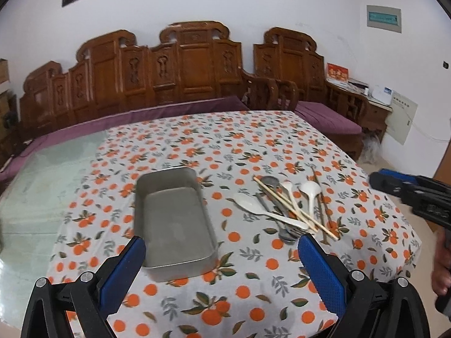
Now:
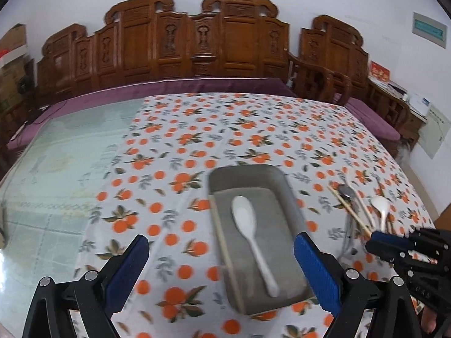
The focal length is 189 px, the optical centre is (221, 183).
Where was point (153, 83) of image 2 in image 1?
[121, 114]
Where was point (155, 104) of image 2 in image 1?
[116, 133]
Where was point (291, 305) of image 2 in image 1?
[202, 275]
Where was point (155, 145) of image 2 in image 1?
[113, 166]
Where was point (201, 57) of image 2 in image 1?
[161, 86]
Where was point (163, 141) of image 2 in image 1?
[119, 162]
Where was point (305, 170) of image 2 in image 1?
[229, 169]
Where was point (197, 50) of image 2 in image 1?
[158, 80]
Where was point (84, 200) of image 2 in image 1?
[61, 210]
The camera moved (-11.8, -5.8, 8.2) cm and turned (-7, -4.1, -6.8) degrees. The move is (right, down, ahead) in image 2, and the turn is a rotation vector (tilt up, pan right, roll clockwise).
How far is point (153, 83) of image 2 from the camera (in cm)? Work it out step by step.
Same point in image 1: (121, 114)
Lens distortion: too large to triangulate
Depth ≈ 103.1 cm
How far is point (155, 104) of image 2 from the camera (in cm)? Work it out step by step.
Same point in image 1: (116, 133)
Lens distortion: too large to triangulate
Depth ≈ 55.8 cm
